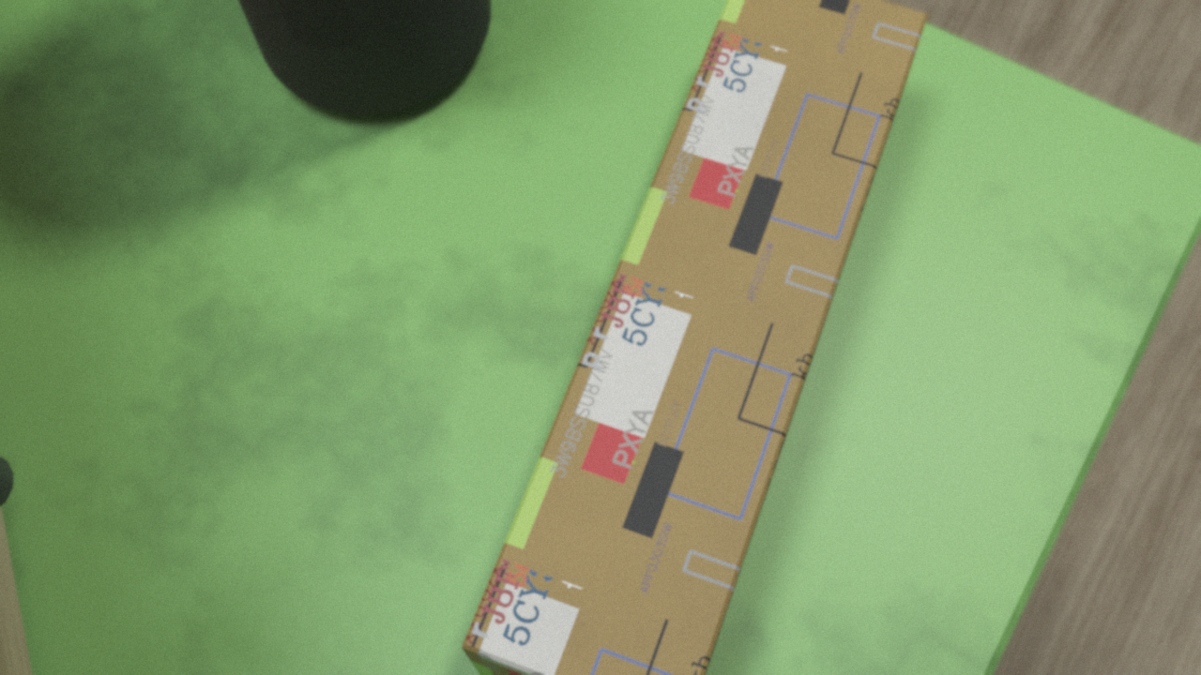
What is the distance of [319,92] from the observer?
1.108 ft

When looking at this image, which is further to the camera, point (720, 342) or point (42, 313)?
point (42, 313)

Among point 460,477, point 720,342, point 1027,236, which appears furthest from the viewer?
point 1027,236

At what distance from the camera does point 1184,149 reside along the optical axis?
1.118ft

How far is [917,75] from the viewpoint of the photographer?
0.351 meters

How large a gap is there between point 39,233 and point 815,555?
8.14 inches

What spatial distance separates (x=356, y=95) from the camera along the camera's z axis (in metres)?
0.336

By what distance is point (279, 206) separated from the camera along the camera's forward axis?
341mm

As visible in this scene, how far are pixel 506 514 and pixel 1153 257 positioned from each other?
16.9cm

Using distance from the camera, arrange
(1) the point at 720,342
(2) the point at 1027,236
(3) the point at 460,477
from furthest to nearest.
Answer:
(2) the point at 1027,236
(3) the point at 460,477
(1) the point at 720,342

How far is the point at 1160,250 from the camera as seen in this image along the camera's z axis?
0.330 m

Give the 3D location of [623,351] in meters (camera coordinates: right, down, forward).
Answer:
(0.005, 0.003, 0.283)

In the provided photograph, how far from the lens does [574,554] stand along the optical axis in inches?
10.50

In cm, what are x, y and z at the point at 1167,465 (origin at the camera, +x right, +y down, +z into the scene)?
(45.7, 10.3, 108.9)

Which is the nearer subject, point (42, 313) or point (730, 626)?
point (730, 626)

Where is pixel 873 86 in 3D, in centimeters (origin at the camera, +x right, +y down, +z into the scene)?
(6.2, -5.7, 30.7)

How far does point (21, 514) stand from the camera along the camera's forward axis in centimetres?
31.1

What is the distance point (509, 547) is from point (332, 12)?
0.420ft

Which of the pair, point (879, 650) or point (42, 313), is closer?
point (879, 650)

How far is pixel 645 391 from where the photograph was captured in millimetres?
280

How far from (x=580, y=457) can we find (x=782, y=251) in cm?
6.3

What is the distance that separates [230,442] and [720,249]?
0.404 ft

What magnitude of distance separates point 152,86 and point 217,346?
7.9 centimetres
